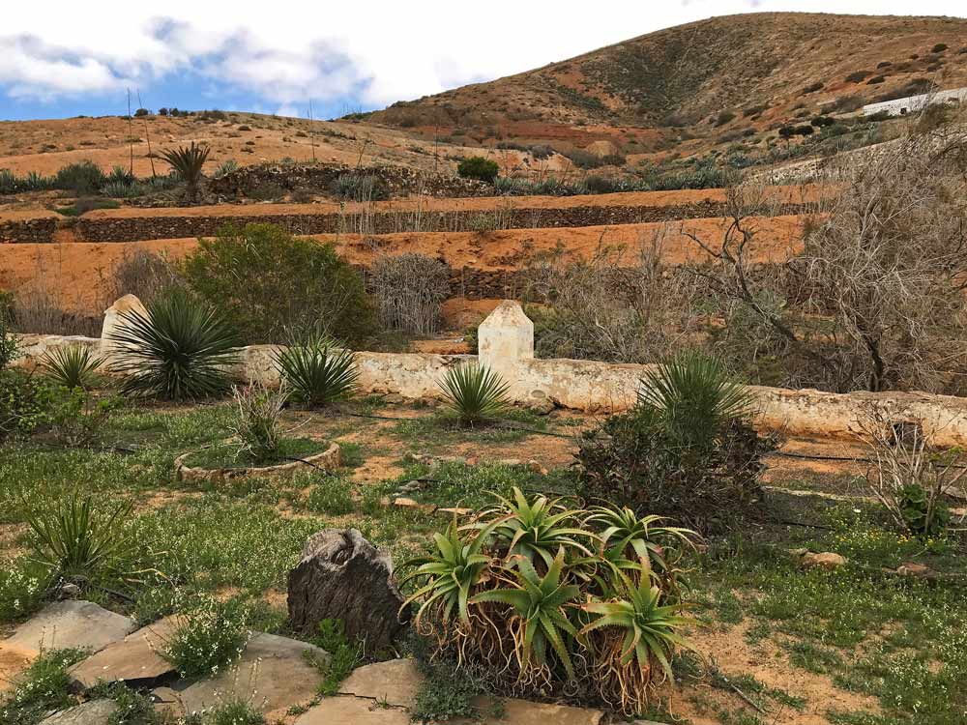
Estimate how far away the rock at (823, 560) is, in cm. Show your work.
Edges: (801, 560), (846, 560)
Actual size ≈ 29.2 cm
Apparent size = 846 - 801 = 45 px
Focal length ≈ 700 px
Distance from the camera = focal length × actual size / apparent size = 700 × 29.2 / 45 = 454.2 cm
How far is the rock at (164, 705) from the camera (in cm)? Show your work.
Edges: (160, 687), (175, 722)
Actual size ≈ 15.8 cm
Apparent size = √((175 - 160)² + (722 - 687)²) = 38 px
Distance from the camera = focal length × actual size / apparent size = 700 × 15.8 / 38 = 291.1 cm
